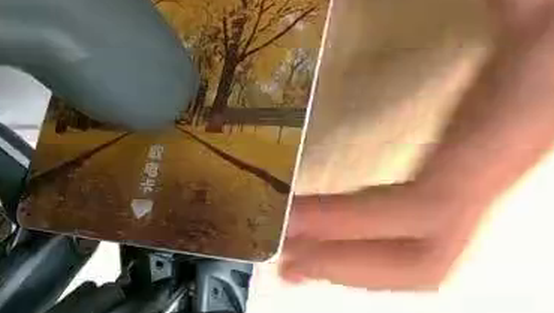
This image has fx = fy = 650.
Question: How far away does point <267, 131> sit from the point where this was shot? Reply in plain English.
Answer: Approximately 114 mm.

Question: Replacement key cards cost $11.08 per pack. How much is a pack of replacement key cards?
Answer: A pack of replacement key cards costs $11.08.

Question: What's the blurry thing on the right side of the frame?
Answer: It's a person's hand, with the fingers reaching in toward the left.

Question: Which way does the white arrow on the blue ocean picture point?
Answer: The picture with the white arrow isn't a blue ocean, it's a golden autumn scene with trees and a path.

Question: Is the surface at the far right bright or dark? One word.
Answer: Bright

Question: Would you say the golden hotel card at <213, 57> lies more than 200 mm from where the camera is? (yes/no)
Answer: no

